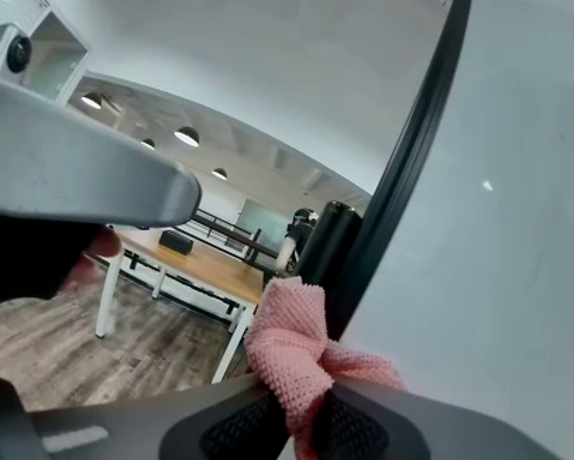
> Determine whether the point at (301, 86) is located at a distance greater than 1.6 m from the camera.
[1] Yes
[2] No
1
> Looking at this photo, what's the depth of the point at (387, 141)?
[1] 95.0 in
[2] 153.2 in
1
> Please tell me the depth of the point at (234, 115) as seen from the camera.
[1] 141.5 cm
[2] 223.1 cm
2
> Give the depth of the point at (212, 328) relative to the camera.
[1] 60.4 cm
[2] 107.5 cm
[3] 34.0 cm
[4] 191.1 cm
4
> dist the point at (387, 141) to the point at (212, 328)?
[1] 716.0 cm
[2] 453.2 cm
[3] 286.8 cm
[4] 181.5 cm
3
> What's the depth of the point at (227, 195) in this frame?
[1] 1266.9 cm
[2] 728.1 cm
2
